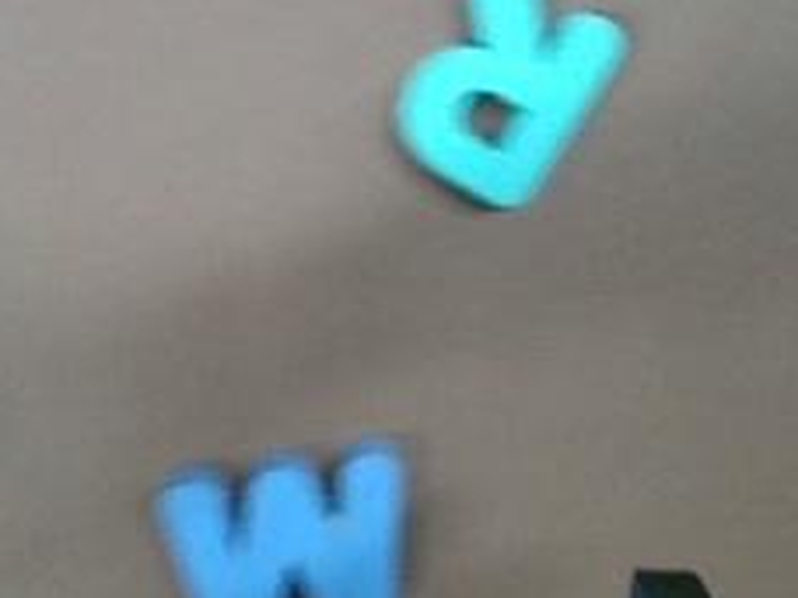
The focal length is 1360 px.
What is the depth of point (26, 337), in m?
0.219
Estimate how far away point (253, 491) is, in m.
0.219
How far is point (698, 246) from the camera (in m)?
0.225
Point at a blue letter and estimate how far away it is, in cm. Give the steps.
Pixel: (278, 543)
Opposite edges: (177, 567), (399, 535)
Span in pixels = √((399 − 177)² + (567 − 535)²) = 224 px
Actual span ≈ 3.6 cm
Distance from the camera = focal length × actual span / span in pixels = 1360 × 3.6 / 224 = 21.9 cm
